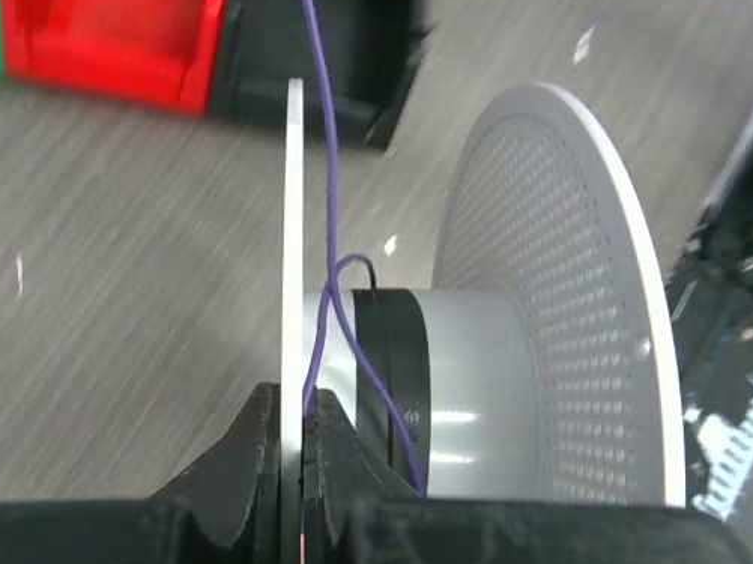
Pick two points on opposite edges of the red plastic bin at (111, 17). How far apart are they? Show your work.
True size ≈ 12.3 cm
Edge pixels: (3, 35), (218, 35)
Apparent size = 218 − 3 = 215 px
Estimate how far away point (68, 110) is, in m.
0.418
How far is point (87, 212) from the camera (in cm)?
41.3
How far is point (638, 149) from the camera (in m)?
0.504
